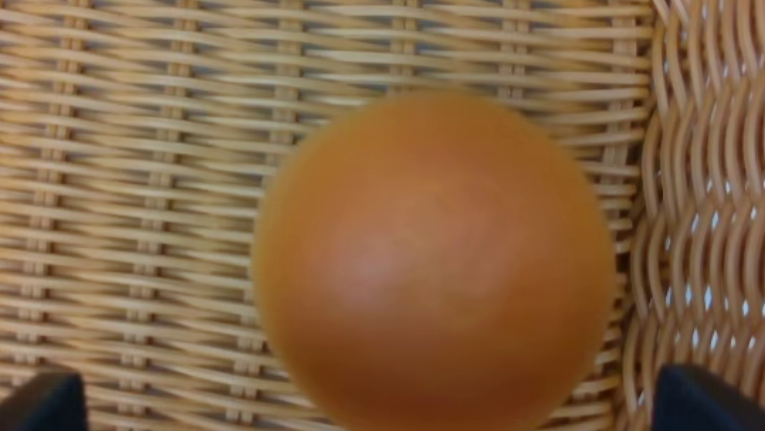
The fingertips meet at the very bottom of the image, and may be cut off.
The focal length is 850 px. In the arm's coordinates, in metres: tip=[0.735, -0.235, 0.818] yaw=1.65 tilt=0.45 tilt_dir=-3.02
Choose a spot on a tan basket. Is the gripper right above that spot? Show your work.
Tan basket: pixel (104, 63)
Spot straight below the gripper: (368, 353)
Error right in the picture ≈ -0.060 m
Error up in the picture ≈ 0.066 m
Picture right, in the arm's axes = (cos(yaw), sin(yaw)) = (cos(1.65), sin(1.65)) = (-0.079, 0.997)
Picture up, in the arm's axes = (-sin(yaw), cos(yaw)) = (-0.997, -0.079)
Move = error right × picture right + error up × picture up = -0.060 × (-0.079, 0.997) + 0.066 × (-0.997, -0.079) = (-0.061, -0.065) m
Target = tip + move = (0.735, -0.235) + (-0.061, -0.065) = (0.674, -0.300) m
Distance to move = √((-0.061)² + (-0.065)²) = 0.089 m
Lined up (within 0.02 m)? 0.089 ≥ 0.02, so no
